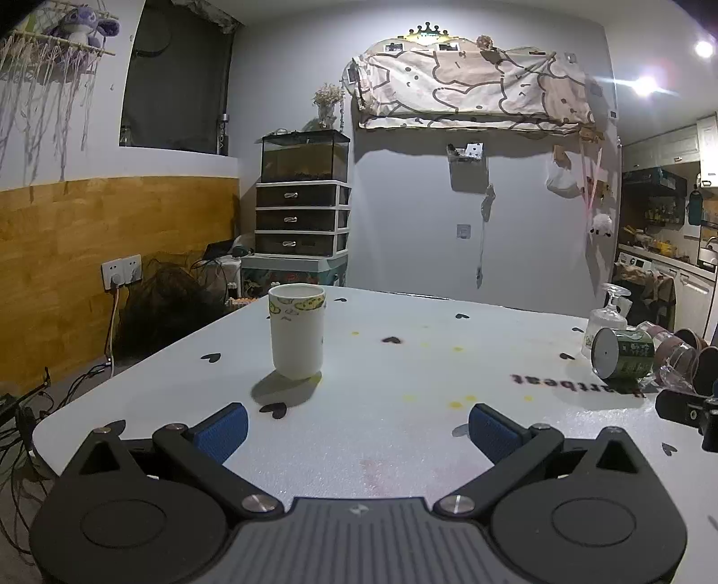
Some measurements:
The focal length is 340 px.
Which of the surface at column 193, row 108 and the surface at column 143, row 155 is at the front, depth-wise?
The surface at column 143, row 155.

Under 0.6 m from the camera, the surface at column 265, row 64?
No

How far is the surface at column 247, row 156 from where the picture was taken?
That's 1.310 m.

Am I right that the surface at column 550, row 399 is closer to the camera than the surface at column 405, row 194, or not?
Yes

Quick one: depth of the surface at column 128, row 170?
It's roughly 0.793 m from the lens.

